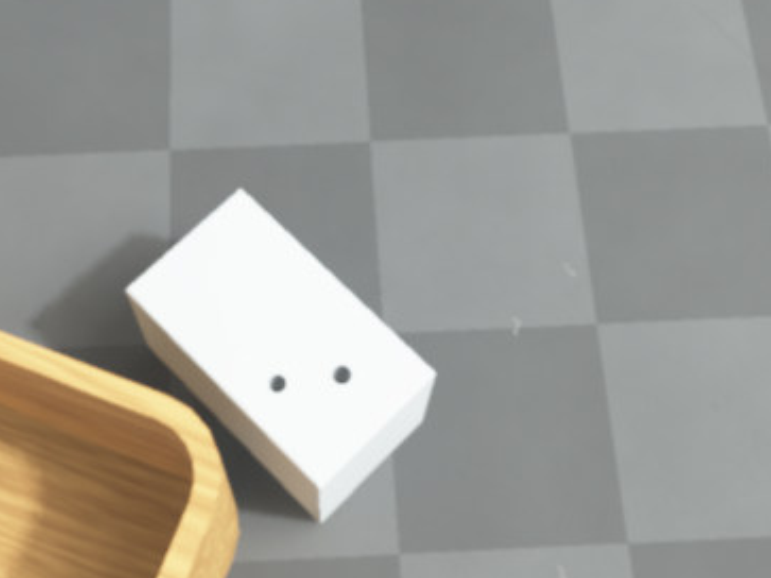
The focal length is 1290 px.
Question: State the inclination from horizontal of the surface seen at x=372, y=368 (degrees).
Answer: 0°

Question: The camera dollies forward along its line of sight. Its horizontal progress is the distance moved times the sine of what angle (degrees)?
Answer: 20°

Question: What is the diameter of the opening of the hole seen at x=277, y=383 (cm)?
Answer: 0.4 centimetres

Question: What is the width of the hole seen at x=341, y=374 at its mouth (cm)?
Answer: 0.5 centimetres

